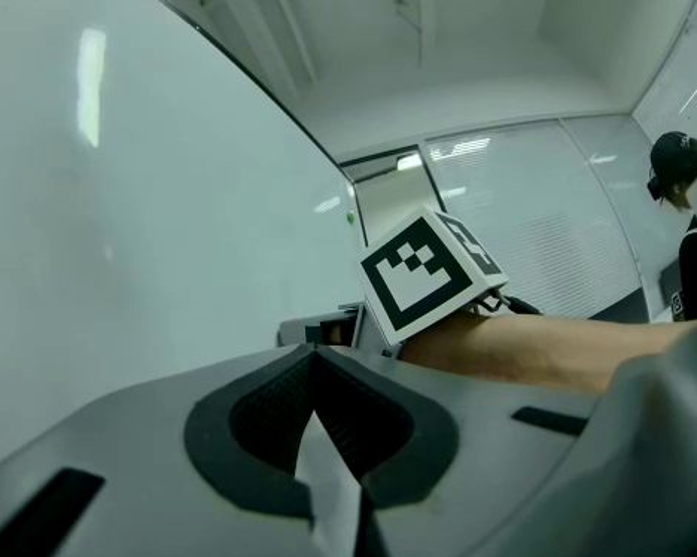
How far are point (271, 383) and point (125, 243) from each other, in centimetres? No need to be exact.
13 centimetres.
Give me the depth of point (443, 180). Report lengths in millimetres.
1321 millimetres.
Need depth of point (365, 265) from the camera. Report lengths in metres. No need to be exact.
0.15 metres.
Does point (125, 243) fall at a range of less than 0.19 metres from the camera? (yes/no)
Yes.
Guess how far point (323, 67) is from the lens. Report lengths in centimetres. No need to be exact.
160 centimetres.
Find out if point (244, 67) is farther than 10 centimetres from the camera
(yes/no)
Yes.
